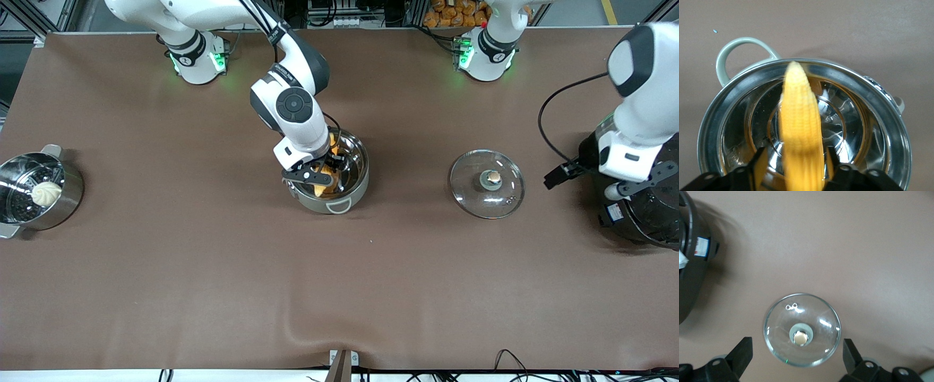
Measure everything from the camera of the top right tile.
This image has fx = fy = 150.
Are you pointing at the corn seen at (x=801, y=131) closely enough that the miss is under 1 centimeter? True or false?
false

